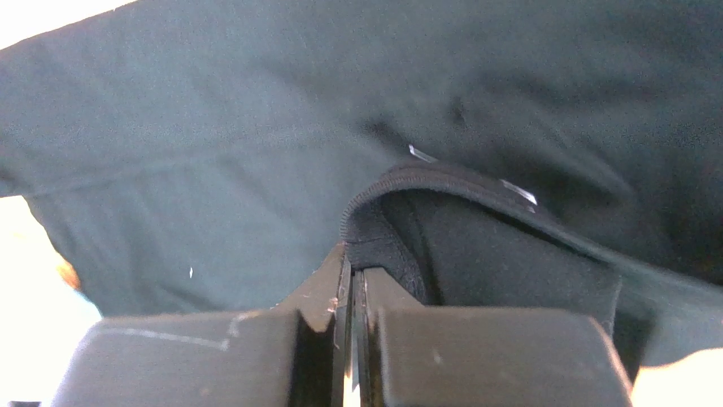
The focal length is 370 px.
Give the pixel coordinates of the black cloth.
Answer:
(399, 182)

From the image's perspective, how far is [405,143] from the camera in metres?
0.20

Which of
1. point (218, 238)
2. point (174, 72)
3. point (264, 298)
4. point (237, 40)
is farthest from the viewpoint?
point (264, 298)

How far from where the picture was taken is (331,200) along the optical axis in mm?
238

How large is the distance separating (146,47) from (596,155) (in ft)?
0.85

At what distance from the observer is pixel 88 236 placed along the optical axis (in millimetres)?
373

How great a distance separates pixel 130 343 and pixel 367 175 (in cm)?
18.9

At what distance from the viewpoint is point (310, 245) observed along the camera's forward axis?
10.51 inches

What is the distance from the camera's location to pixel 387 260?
0.13 m

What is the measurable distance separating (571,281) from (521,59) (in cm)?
10.5

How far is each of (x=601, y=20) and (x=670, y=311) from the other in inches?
6.00

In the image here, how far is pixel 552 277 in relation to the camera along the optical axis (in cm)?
16.9

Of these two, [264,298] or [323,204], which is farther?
[264,298]

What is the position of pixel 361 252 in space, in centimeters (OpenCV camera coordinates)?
(0.2, 1.6, 11.8)

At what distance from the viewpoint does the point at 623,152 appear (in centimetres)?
16.5

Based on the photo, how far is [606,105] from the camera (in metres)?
0.16

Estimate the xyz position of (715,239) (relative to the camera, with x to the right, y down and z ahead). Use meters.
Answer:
(0.165, 0.017, 0.167)
